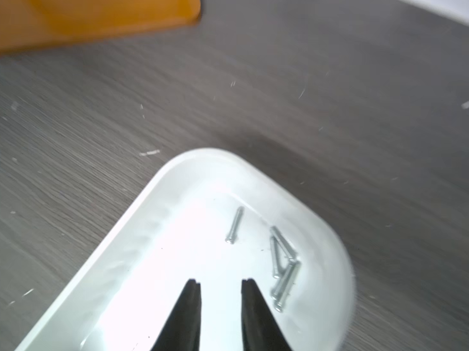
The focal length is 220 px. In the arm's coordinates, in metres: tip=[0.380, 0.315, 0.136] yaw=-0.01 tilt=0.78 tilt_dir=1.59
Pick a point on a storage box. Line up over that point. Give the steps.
Storage box: pixel (215, 153)
Where the gripper would land: (233, 263)
Error right in the image ~ -0.013 m
Error up in the image ~ 0.075 m
Image right, in the arm's axes = (cos(yaw), sin(yaw)) = (cos(-0.01), sin(-0.01)) = (1.000, -0.010)
Image up, in the arm's axes = (-sin(yaw), cos(yaw)) = (0.010, 1.000)
Move = error right * image right + error up * image up = -0.013 * (1.000, -0.010) + 0.075 * (0.010, 1.000) = (-0.012, 0.075) m
Target = tip + move = (0.380, 0.315) + (-0.012, 0.075) = (0.368, 0.390) m
Length of the move = sqrt((-0.012)**2 + 0.075**2) = 0.076 m
Already lined up (within 0.02 m)? 0.076 >= 0.02, so no
